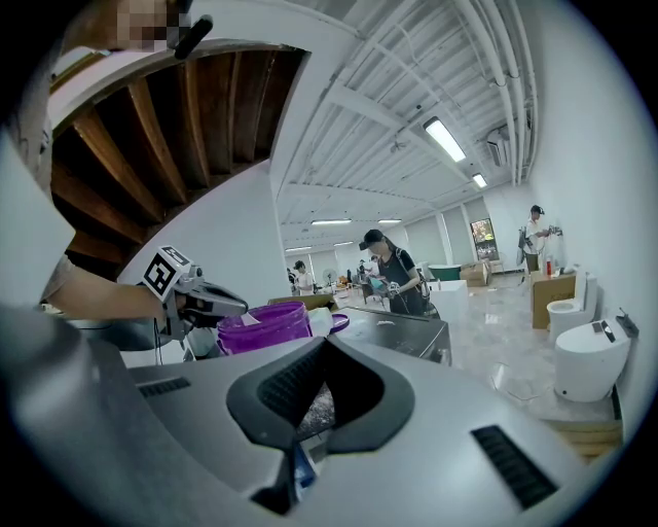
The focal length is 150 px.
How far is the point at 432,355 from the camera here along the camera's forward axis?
0.292 metres

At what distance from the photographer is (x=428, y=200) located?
13.474ft

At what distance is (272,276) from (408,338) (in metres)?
1.491

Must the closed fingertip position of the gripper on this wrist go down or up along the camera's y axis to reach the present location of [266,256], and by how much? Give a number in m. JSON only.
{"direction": "up", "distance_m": 0.108}

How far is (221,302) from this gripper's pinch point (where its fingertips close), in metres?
0.219

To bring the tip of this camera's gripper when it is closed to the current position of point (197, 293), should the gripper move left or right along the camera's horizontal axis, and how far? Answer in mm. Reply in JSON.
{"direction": "left", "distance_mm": 216}

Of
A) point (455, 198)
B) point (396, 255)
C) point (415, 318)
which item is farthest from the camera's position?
point (455, 198)

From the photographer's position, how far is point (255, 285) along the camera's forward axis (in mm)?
1491

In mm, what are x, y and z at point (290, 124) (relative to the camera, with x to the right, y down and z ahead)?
(-347, -1223, 1089)

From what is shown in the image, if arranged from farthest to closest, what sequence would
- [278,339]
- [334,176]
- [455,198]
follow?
1. [455,198]
2. [334,176]
3. [278,339]

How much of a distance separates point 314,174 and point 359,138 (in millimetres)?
932

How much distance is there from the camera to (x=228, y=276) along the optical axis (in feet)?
4.444

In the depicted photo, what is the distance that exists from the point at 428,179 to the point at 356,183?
1.761 metres

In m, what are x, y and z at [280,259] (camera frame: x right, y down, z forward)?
(-0.548, -0.022, 1.675)

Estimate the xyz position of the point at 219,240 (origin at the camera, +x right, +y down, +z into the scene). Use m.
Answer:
(-1.085, -0.213, 1.339)

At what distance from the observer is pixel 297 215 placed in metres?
3.771

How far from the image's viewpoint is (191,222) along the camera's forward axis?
3.886 ft

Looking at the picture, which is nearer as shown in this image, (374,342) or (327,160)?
(374,342)

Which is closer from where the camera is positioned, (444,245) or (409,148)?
(409,148)

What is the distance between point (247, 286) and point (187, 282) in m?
1.386

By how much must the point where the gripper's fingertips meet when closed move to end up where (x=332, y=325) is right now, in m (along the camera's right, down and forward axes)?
(0.018, 0.184, 0.445)

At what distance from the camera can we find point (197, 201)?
3.987 ft

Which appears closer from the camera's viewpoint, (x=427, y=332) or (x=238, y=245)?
(x=427, y=332)

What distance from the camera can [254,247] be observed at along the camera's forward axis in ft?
5.041

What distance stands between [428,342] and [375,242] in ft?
3.724

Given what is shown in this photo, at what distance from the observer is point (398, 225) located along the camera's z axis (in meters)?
4.823

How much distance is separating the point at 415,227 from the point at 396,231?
66.5cm
